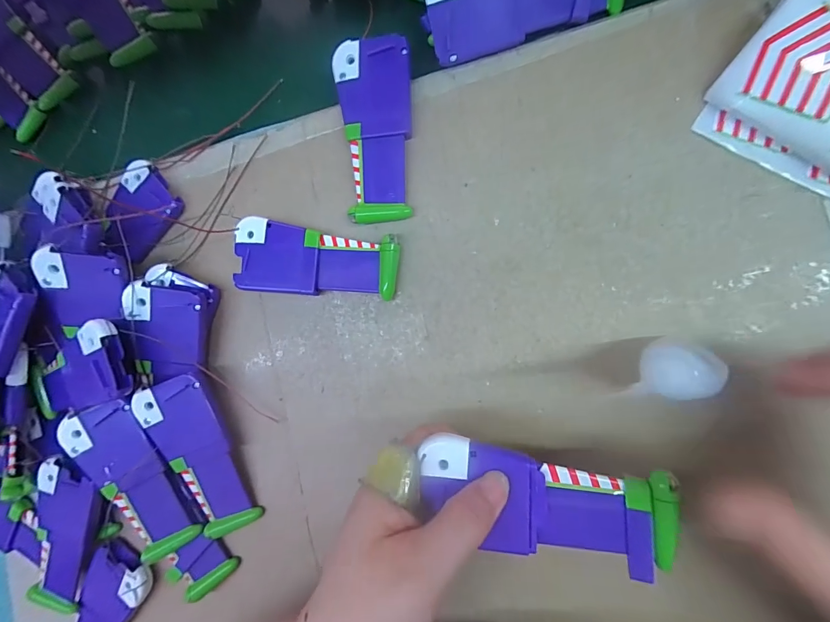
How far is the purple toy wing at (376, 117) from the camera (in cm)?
24.9
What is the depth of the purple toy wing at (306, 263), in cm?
25.9
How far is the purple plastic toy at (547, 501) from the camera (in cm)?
17.9
